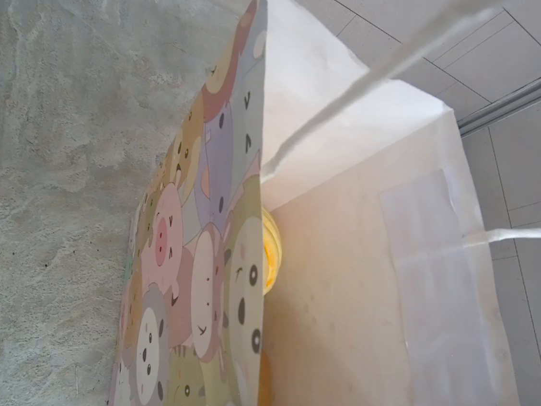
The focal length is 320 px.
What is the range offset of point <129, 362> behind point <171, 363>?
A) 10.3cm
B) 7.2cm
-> B
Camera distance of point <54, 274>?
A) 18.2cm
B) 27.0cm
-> B
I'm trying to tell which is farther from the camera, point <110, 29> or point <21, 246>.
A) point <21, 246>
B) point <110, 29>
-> B
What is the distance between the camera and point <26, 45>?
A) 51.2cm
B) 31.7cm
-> B
